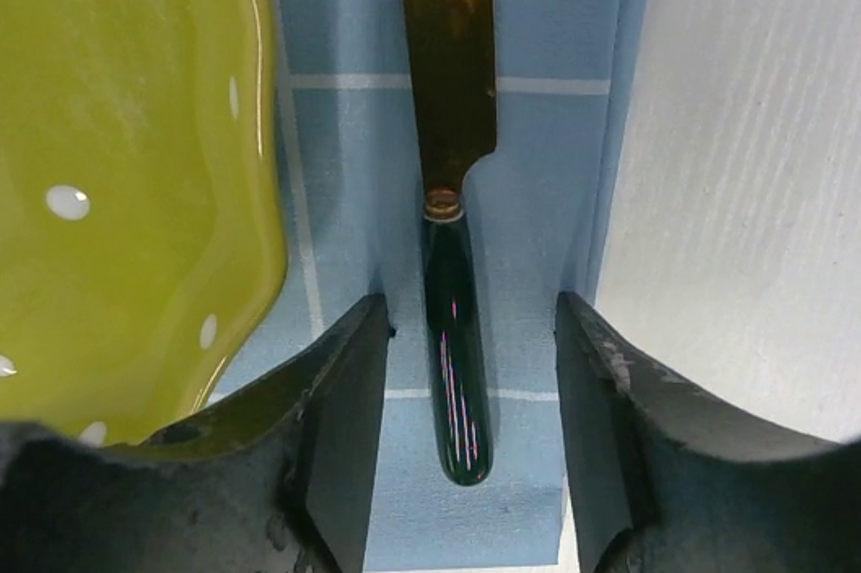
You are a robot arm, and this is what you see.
Measured at the fingertips, my distance to the yellow-green dotted plate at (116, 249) is 76 mm.
